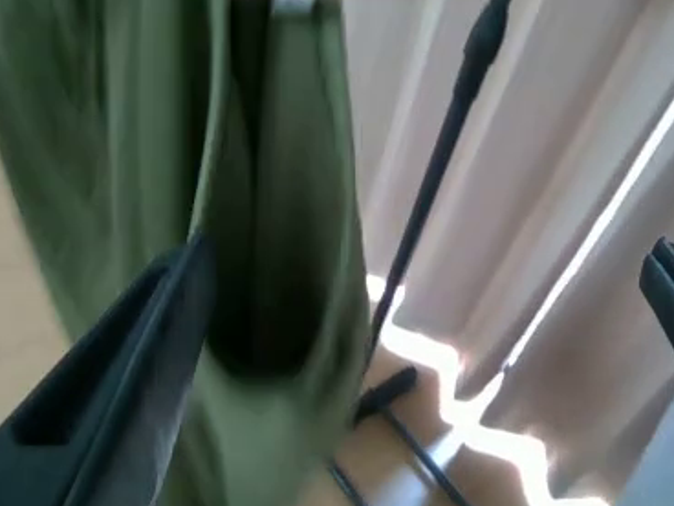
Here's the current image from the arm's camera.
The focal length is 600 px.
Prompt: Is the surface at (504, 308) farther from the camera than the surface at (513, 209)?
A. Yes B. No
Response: A.

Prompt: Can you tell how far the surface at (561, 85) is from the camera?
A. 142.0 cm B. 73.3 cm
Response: B.

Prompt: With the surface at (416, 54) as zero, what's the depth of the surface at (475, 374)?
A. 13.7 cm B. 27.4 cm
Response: B.

